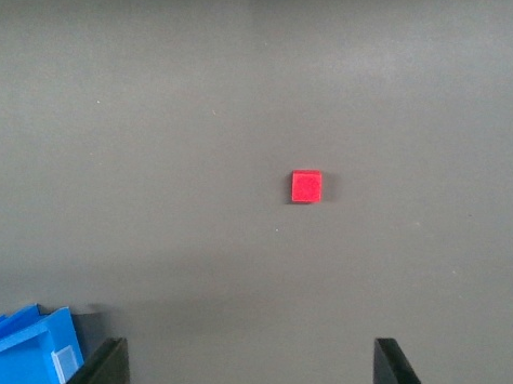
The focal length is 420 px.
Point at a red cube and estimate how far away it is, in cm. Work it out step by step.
Location: (306, 182)
Opposite edges: (306, 170), (306, 202)
Size in pixels = 202 - 170 = 32 px
Actual size ≈ 4.2 cm
Distance from the camera = focal length · actual size / size in pixels = 420 · 4.2 / 32 = 55.1 cm
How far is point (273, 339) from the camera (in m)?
0.606
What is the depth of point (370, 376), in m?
0.610
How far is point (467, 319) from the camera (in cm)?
58.7
